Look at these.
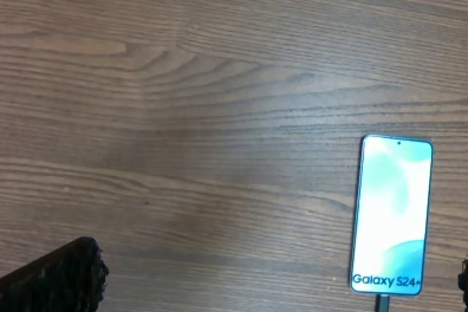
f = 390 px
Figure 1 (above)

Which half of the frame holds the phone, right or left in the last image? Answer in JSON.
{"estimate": "right"}

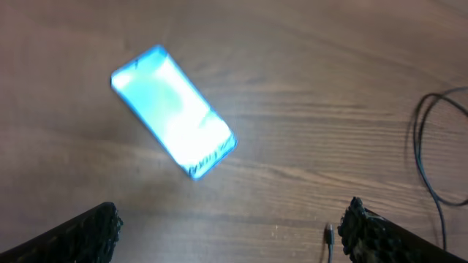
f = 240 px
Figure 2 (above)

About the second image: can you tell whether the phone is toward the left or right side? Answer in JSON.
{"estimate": "left"}

